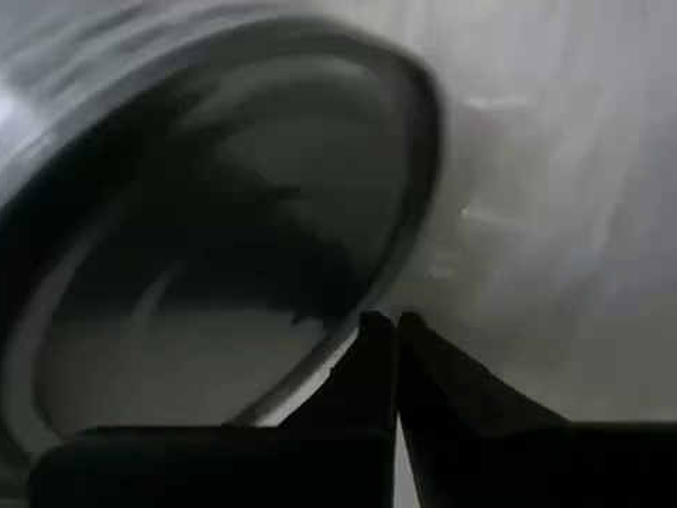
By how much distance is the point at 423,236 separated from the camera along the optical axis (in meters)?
0.11

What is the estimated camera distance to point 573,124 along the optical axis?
87 mm

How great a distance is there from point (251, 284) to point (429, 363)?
58 mm

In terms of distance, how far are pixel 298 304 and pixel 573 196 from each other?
71 mm

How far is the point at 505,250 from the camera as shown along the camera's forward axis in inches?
3.78

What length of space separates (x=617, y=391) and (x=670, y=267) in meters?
0.03

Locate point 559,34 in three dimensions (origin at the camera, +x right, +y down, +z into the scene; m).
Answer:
(0.042, -0.042, 0.086)

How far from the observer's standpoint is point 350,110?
10.7 cm

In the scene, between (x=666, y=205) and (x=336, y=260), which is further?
(x=336, y=260)

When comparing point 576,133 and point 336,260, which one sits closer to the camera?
point 576,133

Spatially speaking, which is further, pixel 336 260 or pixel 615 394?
pixel 336 260

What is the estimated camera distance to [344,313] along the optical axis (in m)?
0.12

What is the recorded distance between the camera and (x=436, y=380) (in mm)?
71

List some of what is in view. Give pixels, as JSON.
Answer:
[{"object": "plain silver lid", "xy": [175, 240]}]

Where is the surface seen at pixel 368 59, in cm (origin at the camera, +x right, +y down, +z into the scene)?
(0.7, -4.3, 10.2)

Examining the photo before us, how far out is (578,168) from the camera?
8.7 cm

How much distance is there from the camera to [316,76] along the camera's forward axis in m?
0.10
